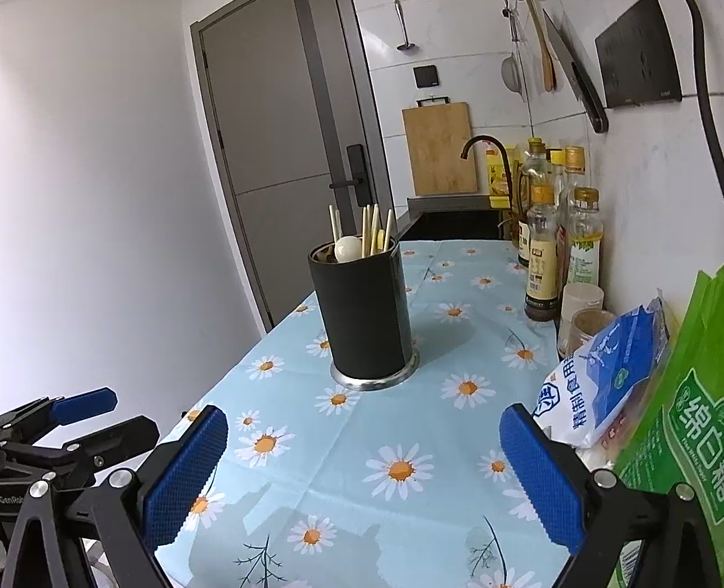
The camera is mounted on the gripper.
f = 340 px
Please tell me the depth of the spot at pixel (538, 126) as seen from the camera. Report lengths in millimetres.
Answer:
867 millimeters
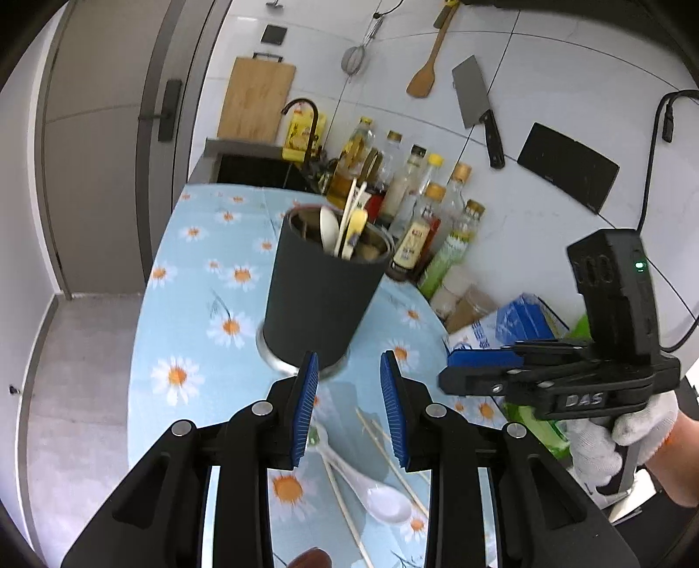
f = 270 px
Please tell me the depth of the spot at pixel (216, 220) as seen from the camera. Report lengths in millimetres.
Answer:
490 millimeters
